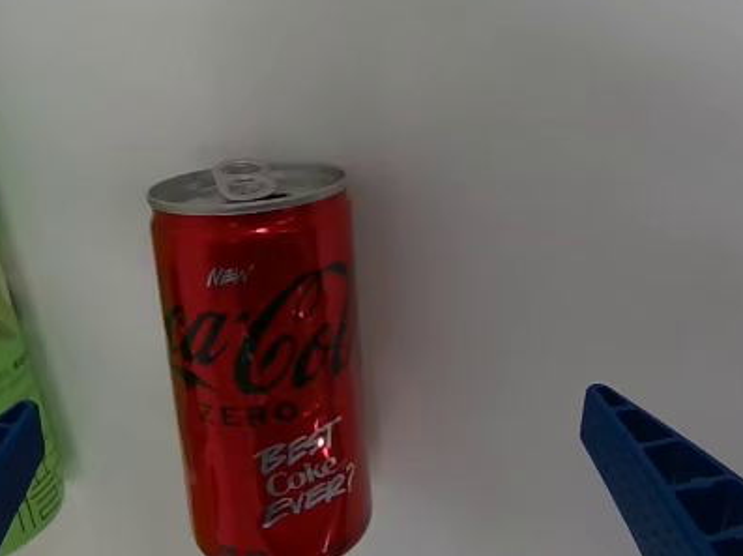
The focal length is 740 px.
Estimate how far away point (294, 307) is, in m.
0.174
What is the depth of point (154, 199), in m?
0.181
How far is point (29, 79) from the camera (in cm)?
25.1
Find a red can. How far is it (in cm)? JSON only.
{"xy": [259, 298], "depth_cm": 17.2}
